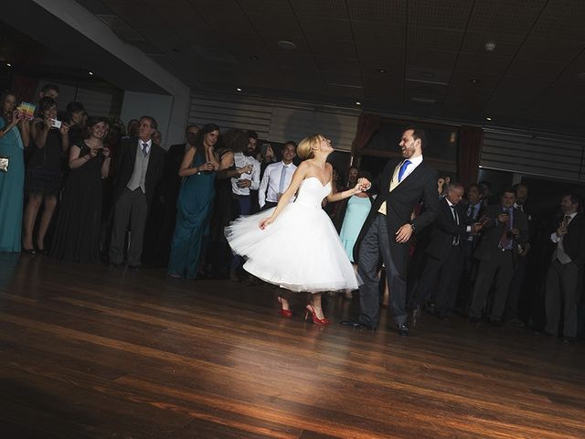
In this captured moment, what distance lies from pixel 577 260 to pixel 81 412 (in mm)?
5868

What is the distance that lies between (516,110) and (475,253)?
3.59 meters

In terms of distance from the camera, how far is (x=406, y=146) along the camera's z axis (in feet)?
13.2

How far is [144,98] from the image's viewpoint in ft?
34.6

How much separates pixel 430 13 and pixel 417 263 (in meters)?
2.78

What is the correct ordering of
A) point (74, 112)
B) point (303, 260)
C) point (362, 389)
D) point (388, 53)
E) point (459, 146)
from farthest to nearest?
point (459, 146) > point (388, 53) > point (74, 112) > point (303, 260) > point (362, 389)

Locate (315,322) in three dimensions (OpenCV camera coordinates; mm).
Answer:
(164, 722, 3932)

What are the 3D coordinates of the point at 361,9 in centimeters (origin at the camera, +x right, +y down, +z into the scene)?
(73, -223, 596)

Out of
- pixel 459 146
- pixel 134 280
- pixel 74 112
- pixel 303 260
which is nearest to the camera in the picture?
pixel 303 260

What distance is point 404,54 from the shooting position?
7156mm

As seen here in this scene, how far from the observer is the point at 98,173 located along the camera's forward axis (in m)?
5.50

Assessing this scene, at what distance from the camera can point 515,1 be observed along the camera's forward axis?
5.25 metres

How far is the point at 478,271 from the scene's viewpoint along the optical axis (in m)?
6.49

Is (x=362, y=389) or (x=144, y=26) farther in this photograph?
(x=144, y=26)

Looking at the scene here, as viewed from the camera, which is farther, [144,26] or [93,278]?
[144,26]

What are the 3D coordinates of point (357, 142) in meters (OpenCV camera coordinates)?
(1.22, -1.45, 10.50)

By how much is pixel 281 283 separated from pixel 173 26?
501 centimetres

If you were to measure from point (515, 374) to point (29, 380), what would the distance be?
8.98 ft

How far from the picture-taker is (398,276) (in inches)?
157

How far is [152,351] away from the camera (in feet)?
7.61

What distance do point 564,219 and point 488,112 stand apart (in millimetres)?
3447

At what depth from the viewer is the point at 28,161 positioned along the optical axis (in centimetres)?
542

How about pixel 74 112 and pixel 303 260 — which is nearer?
pixel 303 260
